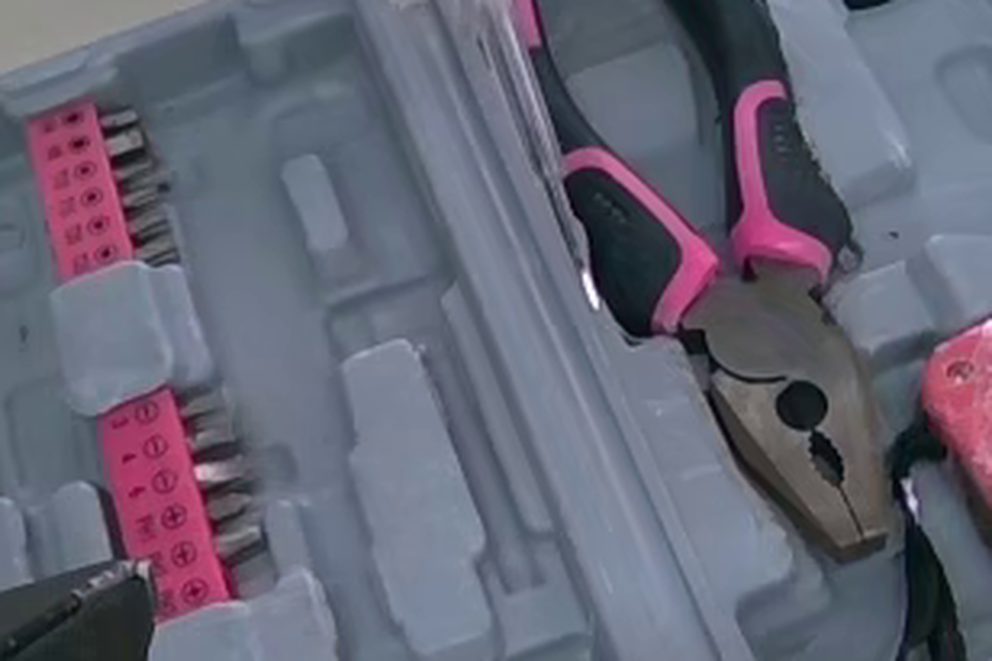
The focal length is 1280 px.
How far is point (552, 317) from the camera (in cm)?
24.2
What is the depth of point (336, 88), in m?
0.28
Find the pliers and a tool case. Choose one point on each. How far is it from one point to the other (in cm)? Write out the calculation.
Pliers: at (790, 391), depth ≈ 22.9 cm
Tool case: at (526, 546), depth ≈ 22.9 cm
Difference in the image plane ≈ 5.5 cm
Depth difference = 22.9 - 22.9 = 0.0 cm
Distance = √(difference in the image plane² + depth difference²) = √(5.5² + 0.0²) = 5.5 cm
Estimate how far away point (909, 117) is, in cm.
26.0
